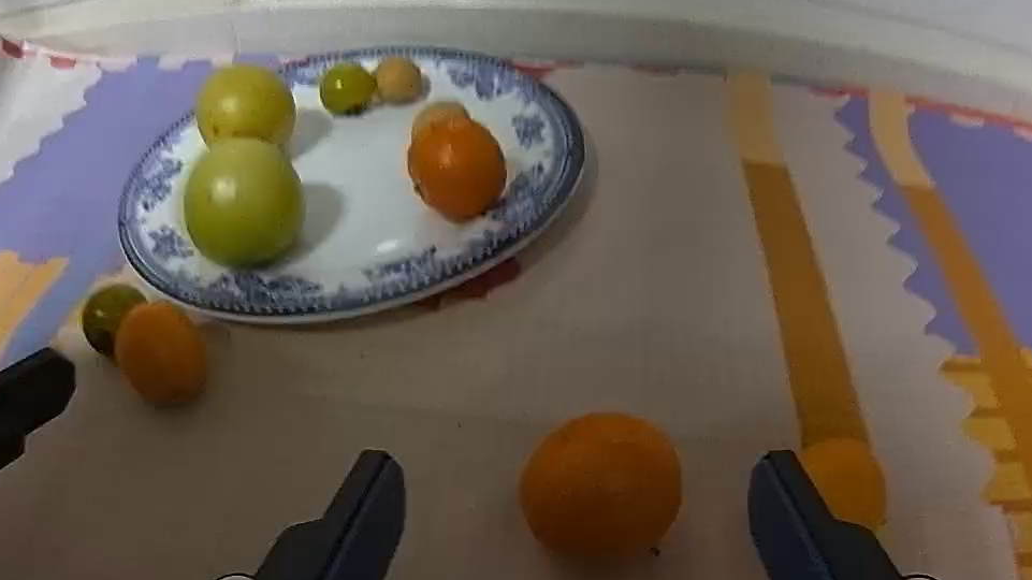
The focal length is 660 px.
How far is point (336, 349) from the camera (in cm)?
21.5
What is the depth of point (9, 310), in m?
0.212
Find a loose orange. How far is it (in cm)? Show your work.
Pixel: (600, 486)
Opposite edges: (523, 517), (680, 463)
Size in the image = √((680 - 523)² + (517 - 463)²) = 166 px
Actual size ≈ 4.1 cm
Distance = focal length · actual size / size in the image = 660 · 4.1 / 166 = 16.3 cm
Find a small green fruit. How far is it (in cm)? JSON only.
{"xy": [110, 317], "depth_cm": 18.9}
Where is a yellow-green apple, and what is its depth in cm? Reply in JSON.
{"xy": [244, 104], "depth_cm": 26.5}
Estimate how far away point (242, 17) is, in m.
0.357
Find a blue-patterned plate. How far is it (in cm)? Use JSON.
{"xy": [534, 188], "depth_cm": 27.0}
